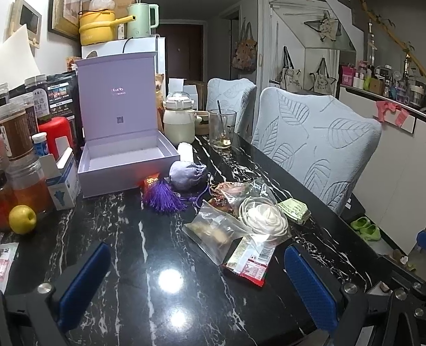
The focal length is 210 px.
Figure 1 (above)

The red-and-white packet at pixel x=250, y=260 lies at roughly 261 mm from the camera.
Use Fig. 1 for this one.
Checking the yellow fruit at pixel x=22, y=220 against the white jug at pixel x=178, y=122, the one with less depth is the yellow fruit.
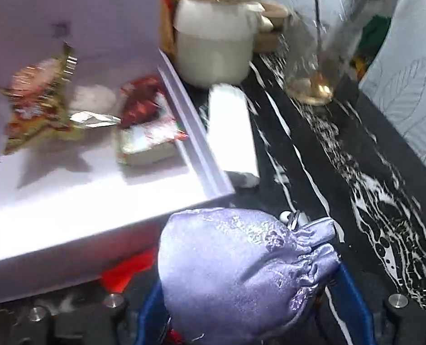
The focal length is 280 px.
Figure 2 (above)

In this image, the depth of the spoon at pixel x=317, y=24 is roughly 269 mm.
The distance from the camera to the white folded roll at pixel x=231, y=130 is 263 mm.
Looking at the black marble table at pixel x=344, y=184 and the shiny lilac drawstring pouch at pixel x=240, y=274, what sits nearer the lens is the shiny lilac drawstring pouch.
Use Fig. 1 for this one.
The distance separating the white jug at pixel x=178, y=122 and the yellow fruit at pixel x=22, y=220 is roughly 475 mm.
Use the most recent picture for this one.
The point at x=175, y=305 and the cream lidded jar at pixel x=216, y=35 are 266 mm apart.
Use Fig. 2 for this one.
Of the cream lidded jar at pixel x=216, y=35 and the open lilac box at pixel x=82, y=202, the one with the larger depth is the cream lidded jar.
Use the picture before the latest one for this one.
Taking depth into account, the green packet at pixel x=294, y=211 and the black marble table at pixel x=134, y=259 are 277 mm apart.
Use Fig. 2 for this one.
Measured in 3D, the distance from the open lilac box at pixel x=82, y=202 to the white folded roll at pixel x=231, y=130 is 153 mm.
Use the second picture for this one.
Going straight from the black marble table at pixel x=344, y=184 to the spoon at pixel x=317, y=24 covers 184 mm.
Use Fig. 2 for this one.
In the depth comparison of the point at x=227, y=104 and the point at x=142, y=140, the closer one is the point at x=142, y=140.
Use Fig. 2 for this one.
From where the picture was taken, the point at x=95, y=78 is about 294 mm away.
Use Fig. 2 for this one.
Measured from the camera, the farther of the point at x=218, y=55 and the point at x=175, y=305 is the point at x=218, y=55.
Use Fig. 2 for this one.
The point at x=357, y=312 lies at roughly 71 mm from the camera.
